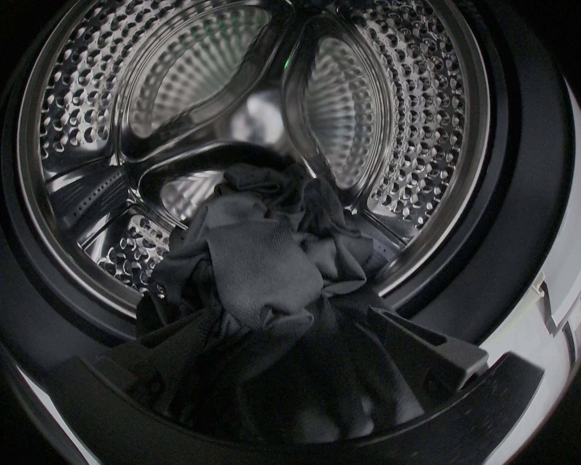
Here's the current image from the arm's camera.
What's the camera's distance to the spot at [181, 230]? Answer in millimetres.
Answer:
259 millimetres
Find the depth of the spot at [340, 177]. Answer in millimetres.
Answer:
305 millimetres
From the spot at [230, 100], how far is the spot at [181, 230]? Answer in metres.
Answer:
0.233 metres
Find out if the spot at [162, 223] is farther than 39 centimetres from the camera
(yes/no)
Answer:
no
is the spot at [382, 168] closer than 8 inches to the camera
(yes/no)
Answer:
no
